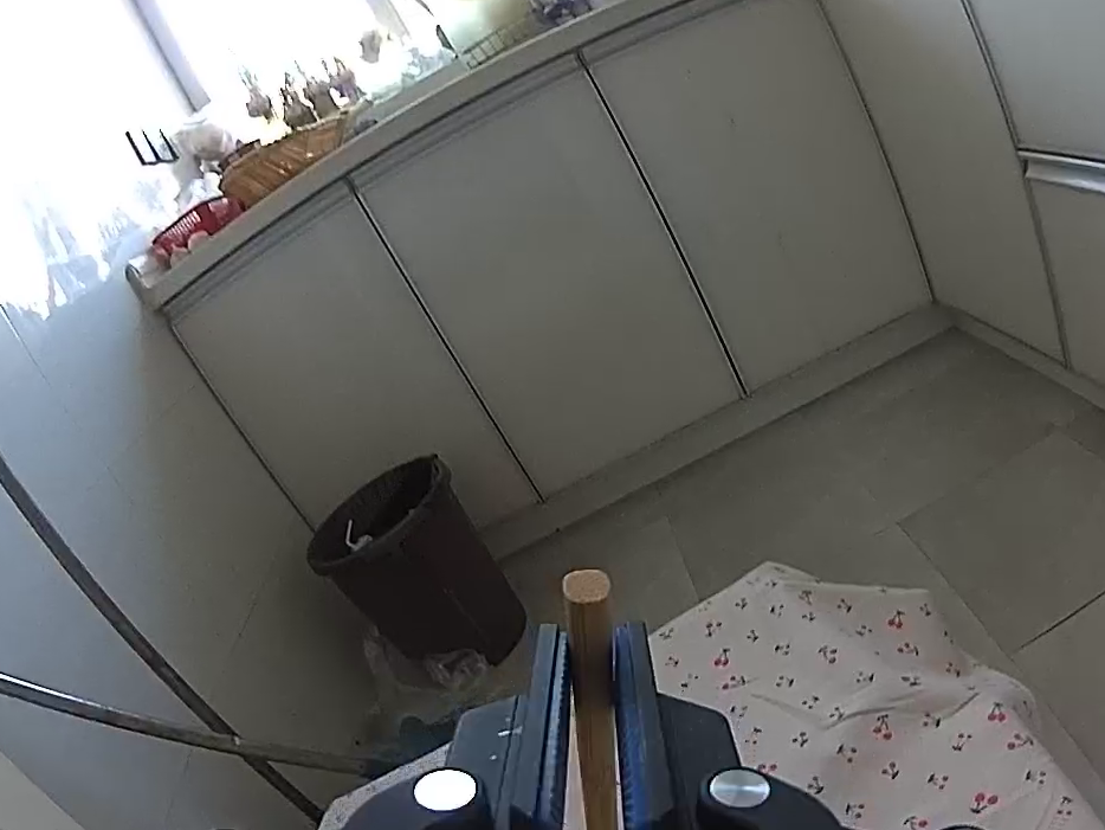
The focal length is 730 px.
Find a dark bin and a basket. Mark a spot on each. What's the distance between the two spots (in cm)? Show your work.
Dark bin: at (426, 576), depth ≈ 101.9 cm
Basket: at (282, 159), depth ≈ 108.2 cm
Difference across the image ≈ 73.9 cm
Depth difference = 108.2 - 101.9 = 6.3 cm
Total distance = sqrt(difference across the image^2 + depth difference^2) = sqrt(73.9^2 + 6.3^2) = 74.2 cm
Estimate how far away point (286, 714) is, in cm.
93.7
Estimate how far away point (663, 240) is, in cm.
112.2
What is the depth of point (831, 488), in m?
1.089
